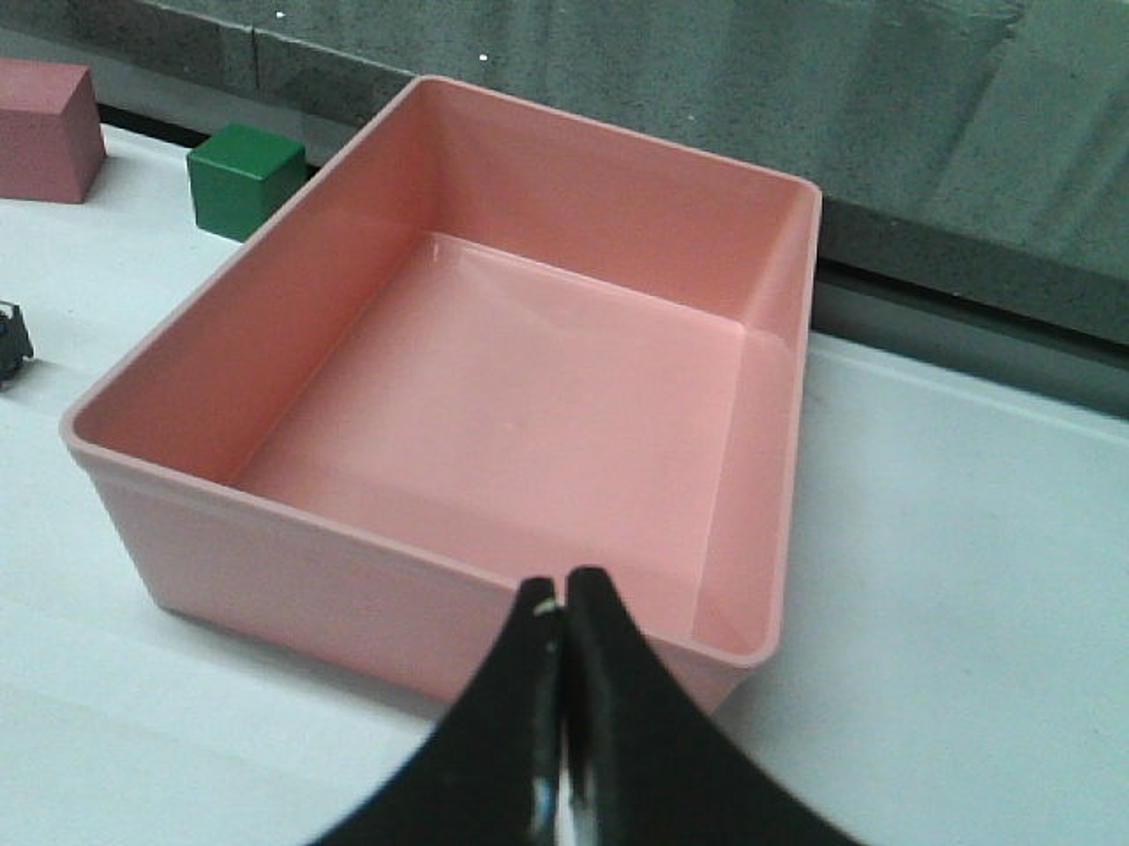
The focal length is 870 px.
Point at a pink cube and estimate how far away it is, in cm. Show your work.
Location: (53, 150)
Endpoints: (52, 64), (52, 200)
Size in the image = 200 - 64 = 136 px
Real size ≈ 7.9 cm
Depth = focal length · real size / size in the image = 870 · 7.9 / 136 = 50.5 cm
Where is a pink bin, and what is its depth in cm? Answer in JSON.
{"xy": [503, 356], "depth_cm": 48.7}
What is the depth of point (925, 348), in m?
0.56
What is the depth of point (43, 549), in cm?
35.8
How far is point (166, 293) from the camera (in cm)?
48.1
